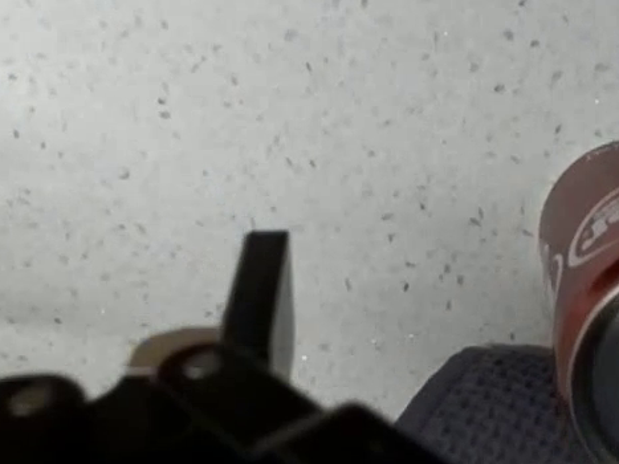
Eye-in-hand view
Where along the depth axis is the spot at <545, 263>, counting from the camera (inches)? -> It's 10.6 in away.
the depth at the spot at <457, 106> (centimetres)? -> 29.1 cm or so.
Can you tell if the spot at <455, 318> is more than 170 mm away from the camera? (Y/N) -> Y.
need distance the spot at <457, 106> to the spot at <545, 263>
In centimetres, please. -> roughly 5.6 cm
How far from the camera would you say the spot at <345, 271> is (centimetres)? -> Around 31.1 cm.
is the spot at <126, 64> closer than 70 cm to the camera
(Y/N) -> Y.
